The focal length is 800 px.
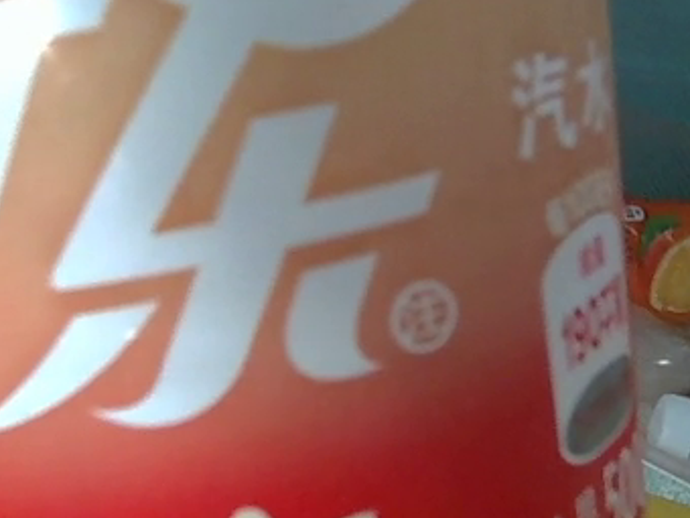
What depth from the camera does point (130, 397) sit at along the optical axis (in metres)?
0.04

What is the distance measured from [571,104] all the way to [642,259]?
0.34 metres

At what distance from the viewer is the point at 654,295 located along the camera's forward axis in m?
0.38

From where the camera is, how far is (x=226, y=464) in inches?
1.82

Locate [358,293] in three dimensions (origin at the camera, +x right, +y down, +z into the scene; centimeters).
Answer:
(0.1, 0.2, 4.6)

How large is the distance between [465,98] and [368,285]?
13 millimetres

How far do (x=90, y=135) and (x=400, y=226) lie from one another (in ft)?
0.06

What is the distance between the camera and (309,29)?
43 mm

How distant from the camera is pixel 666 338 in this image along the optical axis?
1.214ft

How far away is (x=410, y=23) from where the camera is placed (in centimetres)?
4.5

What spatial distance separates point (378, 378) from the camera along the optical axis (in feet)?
0.16

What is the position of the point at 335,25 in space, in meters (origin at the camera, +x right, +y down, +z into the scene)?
(-0.001, -0.013, 0.043)

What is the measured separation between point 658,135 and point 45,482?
0.36 metres

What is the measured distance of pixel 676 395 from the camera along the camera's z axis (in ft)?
1.18

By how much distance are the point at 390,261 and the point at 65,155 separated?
0.02 m

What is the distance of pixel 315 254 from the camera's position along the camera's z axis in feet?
0.15

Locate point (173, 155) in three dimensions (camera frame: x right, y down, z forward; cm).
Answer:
(-0.9, -0.6, 4.3)

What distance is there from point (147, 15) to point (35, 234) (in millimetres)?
14
